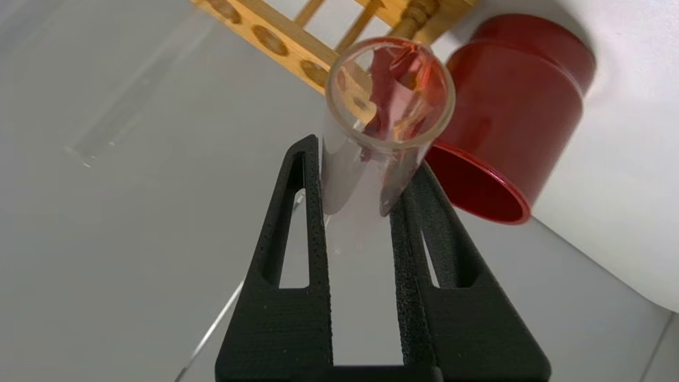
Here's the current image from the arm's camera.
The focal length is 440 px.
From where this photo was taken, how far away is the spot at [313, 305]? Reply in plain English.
Estimated at 8.0 centimetres.

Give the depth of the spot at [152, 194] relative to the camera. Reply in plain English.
41.1 centimetres or so.

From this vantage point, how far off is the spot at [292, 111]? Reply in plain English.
It's 43.1 centimetres away.

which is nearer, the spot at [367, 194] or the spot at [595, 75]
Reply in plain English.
Looks like the spot at [367, 194].

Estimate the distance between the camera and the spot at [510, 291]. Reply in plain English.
47.8 centimetres from the camera.

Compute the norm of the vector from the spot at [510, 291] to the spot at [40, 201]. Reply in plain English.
roughly 47.3 centimetres

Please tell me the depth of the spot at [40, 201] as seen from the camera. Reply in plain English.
It's about 39.3 centimetres away.

